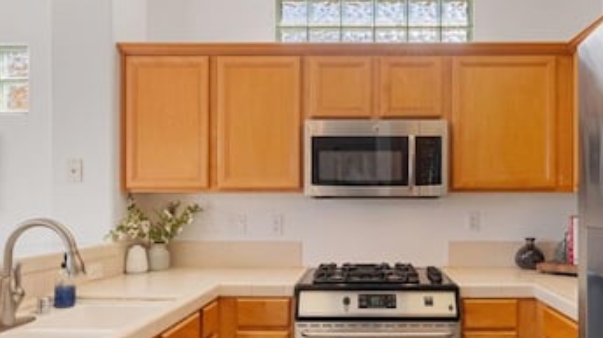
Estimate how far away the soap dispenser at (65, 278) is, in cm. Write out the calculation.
Edge pixels: (66, 254), (64, 308)
Physical span ≈ 21.0 cm
Apparent span = √((66 − 64)² + (308 − 254)²) = 54 px
Focal length ≈ 570 px
Depth = focal length × physical span ÷ apparent span = 570 × 21.0 ÷ 54 = 221.7 cm
